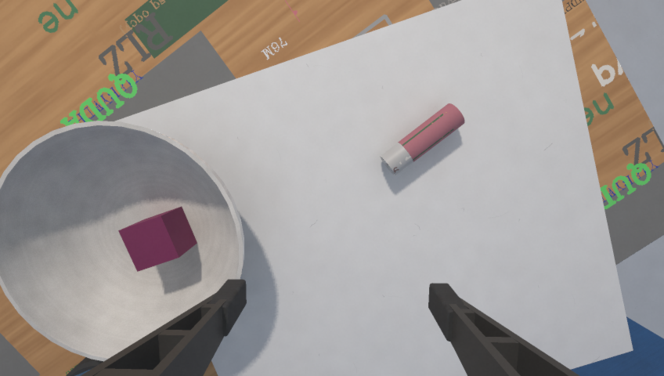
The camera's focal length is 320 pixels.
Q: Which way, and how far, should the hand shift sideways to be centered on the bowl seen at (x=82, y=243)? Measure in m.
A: left: 0.217
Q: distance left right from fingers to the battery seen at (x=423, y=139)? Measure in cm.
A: right: 6.8
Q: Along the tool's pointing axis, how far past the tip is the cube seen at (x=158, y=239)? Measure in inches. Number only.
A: 4.0
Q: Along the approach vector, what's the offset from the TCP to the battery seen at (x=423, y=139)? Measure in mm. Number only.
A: 126
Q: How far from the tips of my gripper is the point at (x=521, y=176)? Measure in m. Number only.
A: 0.224
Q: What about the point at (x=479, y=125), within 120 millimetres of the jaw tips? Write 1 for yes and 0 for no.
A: 0
